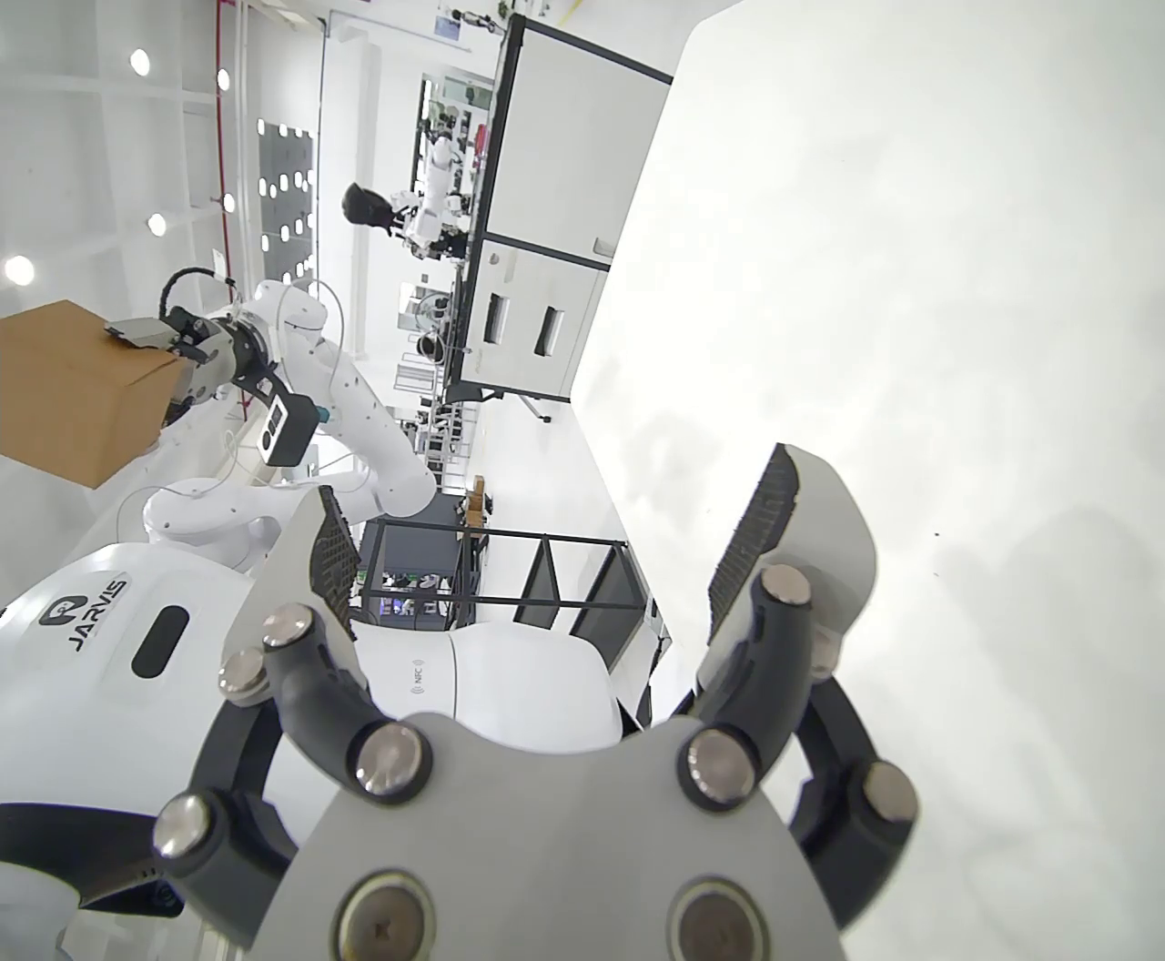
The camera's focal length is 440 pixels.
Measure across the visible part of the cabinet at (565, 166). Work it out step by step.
Actual size ≈ 71.8 cm
Edge pixels: (516, 392), (592, 44)
Apparent size = sqrt((592 - 516)^2 + (392 - 44)^2) = 356 px
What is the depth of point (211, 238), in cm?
534.1
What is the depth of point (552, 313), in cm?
102.5
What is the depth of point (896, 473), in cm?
25.2
